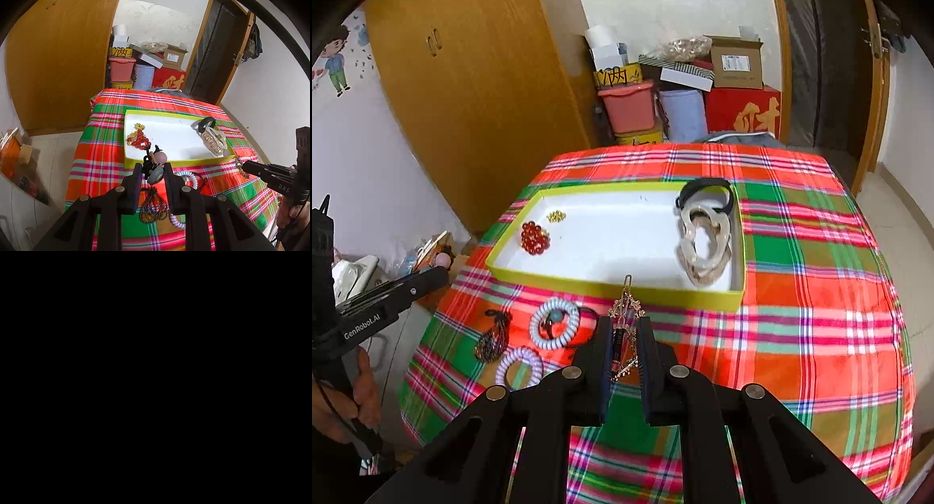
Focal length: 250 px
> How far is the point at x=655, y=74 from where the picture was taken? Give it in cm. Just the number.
82.1
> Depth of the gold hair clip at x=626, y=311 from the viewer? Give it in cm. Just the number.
13.3
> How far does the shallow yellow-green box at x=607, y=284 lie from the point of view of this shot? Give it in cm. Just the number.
21.0
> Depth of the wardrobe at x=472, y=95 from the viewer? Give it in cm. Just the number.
61.2
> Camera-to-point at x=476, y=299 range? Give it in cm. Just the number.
27.3
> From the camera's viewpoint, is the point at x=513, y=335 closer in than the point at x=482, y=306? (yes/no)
yes
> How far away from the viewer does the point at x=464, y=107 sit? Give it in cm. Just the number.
64.5
